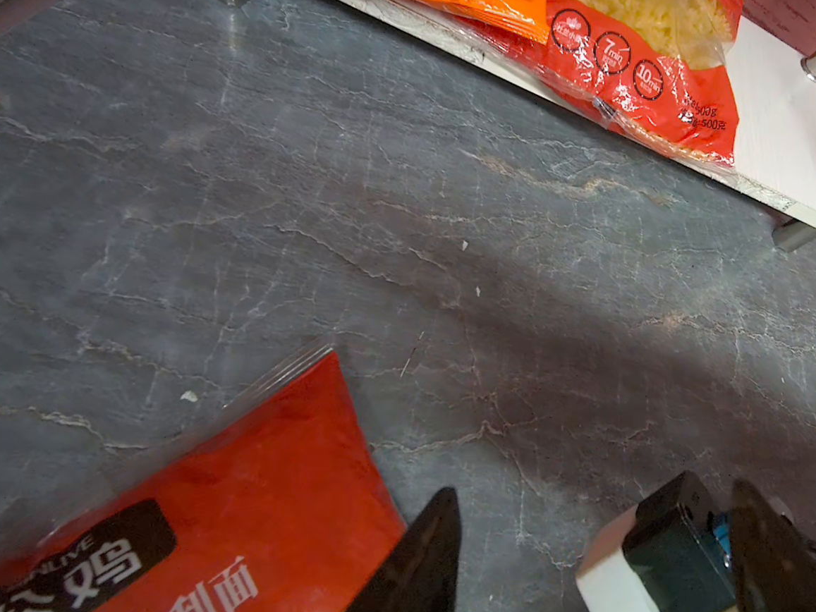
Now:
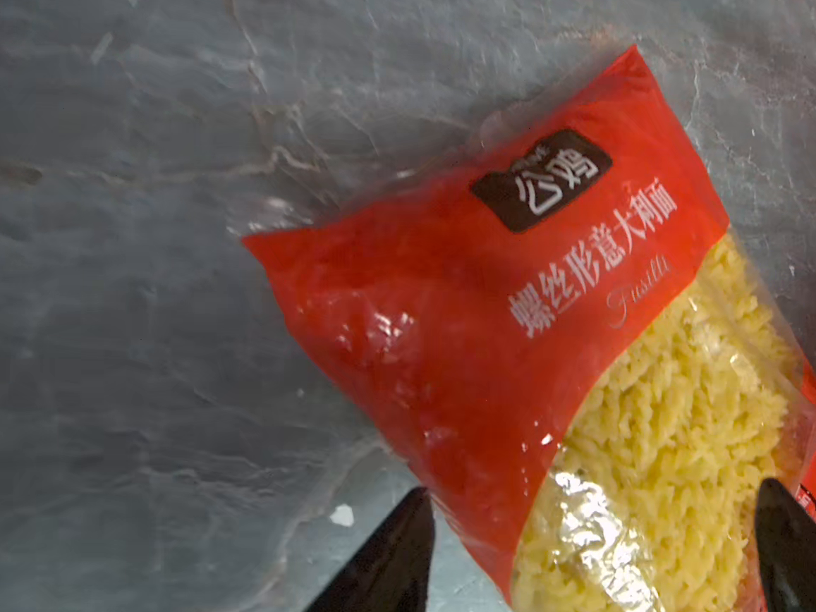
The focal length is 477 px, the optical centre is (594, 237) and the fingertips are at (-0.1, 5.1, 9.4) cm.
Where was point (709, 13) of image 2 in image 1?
[743, 290]
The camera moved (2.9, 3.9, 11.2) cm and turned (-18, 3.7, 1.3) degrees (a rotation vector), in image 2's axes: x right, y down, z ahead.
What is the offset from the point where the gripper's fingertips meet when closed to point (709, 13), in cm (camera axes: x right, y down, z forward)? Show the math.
In image 1: (743, 290)
Lens distortion: small, but non-square pixels can throw off triangulation
Depth by eye ≈ 28.6 cm
Right of the camera ≈ 6.9 cm
Down from the camera ≈ -12.6 cm
From the fingertips = (right, down, depth) - fingertips = (6.9, -12.6, 28.6) - (-0.1, 5.1, 9.4) = (7.0, -17.7, 19.2) cm
Between the fingers? no
